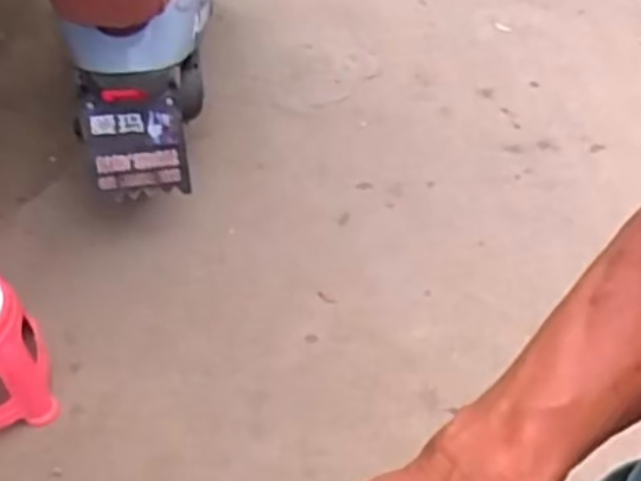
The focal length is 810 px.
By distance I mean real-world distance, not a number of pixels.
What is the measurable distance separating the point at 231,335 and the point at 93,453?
37.5cm

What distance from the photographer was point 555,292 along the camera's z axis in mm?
1949

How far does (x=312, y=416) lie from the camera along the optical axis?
164.6cm

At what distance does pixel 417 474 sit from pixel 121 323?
4.920 feet

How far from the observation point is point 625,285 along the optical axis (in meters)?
0.399

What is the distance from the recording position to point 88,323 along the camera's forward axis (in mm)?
1805

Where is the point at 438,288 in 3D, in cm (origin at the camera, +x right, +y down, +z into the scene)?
(27.9, 11.4, 191.6)

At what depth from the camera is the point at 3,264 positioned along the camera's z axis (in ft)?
6.328

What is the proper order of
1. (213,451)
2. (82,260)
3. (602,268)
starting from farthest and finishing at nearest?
(82,260) > (213,451) > (602,268)

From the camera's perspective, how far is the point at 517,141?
2.329 metres

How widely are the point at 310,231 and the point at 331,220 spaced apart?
0.228ft

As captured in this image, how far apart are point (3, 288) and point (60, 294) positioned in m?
0.282

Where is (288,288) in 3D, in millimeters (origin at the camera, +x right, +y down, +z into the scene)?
(-74, 111, 1875)

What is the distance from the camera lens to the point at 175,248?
6.461ft

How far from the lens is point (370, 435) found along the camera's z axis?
5.291 feet

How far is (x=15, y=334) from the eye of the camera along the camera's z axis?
157.2cm

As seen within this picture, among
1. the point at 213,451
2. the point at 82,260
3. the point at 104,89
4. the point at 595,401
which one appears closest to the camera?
the point at 595,401

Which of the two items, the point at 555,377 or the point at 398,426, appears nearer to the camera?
the point at 555,377

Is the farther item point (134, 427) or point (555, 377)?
point (134, 427)

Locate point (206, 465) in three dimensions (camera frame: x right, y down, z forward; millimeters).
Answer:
(-216, 427, 1536)

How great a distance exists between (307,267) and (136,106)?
0.535 m

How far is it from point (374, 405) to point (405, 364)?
137 mm

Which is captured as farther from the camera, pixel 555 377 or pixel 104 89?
pixel 104 89
